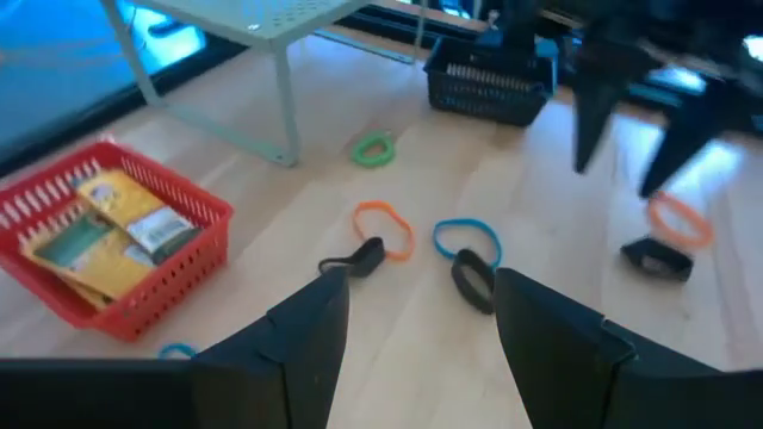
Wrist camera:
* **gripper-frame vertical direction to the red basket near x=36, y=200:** down
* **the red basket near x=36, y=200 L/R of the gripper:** left
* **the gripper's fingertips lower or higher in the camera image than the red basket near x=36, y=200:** lower
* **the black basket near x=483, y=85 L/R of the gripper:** right
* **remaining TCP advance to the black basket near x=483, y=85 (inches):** 14.8
